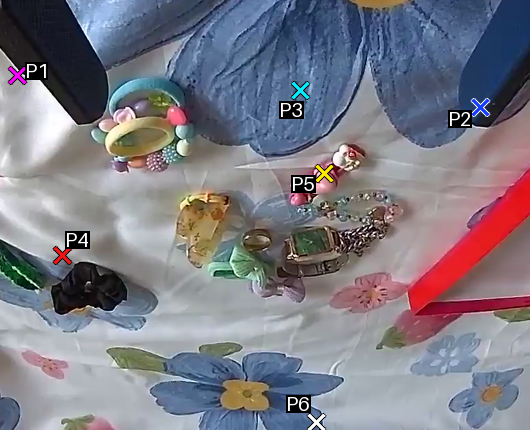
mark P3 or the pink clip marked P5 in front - Mark P3
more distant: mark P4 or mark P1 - Mark P4
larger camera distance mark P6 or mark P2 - Mark P6
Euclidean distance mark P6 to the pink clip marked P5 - 0.51 metres
